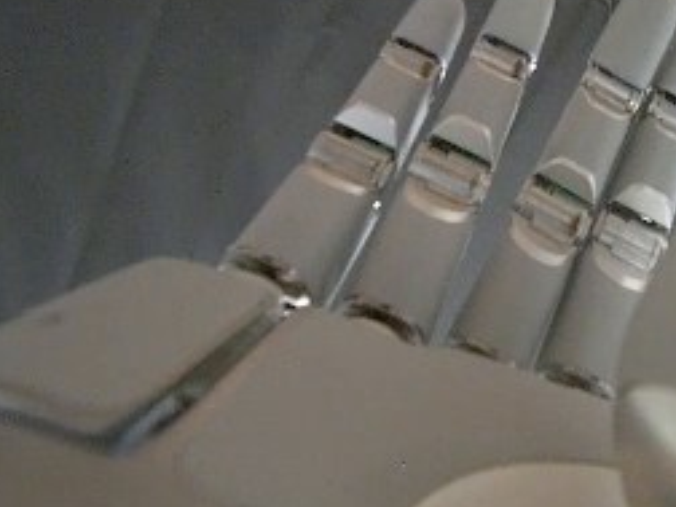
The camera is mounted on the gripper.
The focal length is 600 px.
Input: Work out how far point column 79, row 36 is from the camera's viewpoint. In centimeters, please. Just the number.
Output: 69.6
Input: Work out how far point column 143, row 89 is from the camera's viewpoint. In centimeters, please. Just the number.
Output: 71.3
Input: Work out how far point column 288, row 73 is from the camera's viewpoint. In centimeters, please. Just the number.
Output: 69.4
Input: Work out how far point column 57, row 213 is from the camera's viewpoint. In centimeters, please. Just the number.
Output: 77.4
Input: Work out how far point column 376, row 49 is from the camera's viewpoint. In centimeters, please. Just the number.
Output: 67.6
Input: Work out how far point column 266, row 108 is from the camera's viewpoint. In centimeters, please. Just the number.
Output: 71.2
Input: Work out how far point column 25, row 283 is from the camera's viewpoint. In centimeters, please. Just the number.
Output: 81.0
